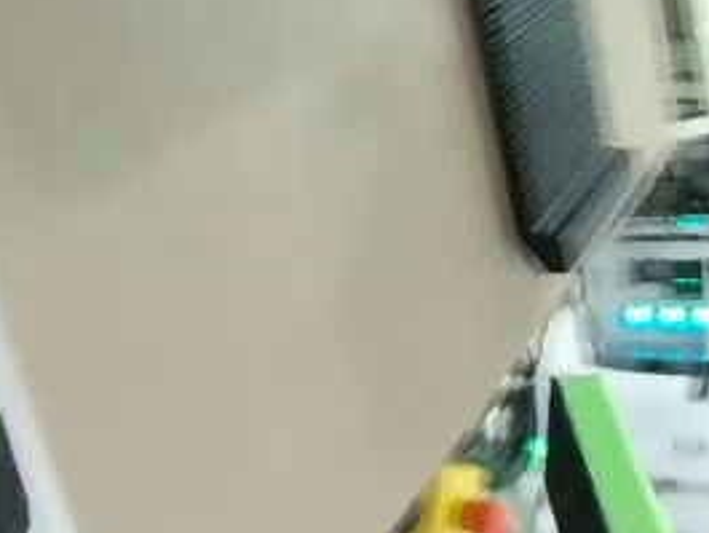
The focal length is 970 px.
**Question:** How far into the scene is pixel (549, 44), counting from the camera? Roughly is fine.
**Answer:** 75 cm.

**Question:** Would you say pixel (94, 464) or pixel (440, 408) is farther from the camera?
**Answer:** Pixel (440, 408).

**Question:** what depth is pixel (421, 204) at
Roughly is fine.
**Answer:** 64 cm.

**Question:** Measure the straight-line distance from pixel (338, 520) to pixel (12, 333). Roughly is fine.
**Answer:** 27 cm.

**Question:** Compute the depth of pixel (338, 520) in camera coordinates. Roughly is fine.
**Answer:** 58 cm.

